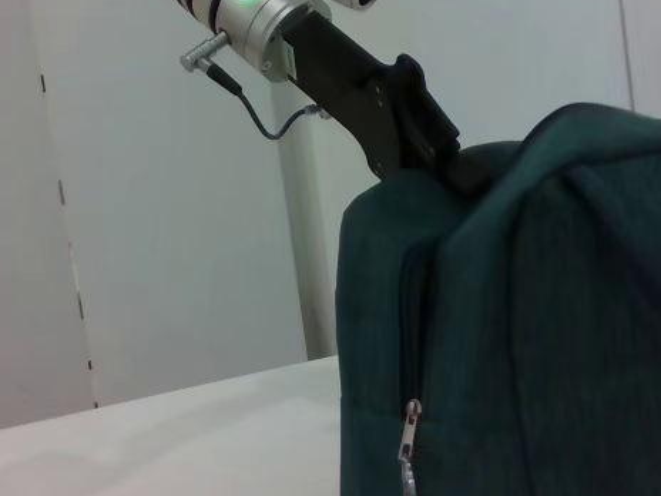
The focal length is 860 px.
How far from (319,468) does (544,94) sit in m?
0.424

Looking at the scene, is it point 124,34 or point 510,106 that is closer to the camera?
point 510,106

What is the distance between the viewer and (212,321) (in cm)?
128.2

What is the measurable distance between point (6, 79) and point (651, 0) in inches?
35.25

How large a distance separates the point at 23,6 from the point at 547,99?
78.2cm

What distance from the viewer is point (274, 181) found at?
1273 millimetres

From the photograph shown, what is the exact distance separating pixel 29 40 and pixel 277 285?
0.494 metres

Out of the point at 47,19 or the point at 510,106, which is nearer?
the point at 510,106

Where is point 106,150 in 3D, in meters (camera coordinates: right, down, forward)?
(-0.321, -0.140, 1.239)

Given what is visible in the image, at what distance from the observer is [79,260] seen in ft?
4.100

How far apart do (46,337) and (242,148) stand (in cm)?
38.8

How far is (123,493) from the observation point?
21.37 inches

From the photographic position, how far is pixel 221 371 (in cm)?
129.1

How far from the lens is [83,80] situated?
4.023ft

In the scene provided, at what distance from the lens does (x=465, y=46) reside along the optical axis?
2.875ft

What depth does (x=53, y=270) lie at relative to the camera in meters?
1.244

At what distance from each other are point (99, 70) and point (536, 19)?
688 millimetres

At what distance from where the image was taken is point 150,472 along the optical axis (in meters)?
0.570

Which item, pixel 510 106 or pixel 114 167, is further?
pixel 114 167

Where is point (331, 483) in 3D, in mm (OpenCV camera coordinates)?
(0, 142, 527)

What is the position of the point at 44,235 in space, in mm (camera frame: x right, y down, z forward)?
(-407, -18, 1239)

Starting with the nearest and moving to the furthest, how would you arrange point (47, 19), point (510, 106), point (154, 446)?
point (154, 446) → point (510, 106) → point (47, 19)

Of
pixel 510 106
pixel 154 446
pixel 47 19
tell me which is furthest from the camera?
pixel 47 19
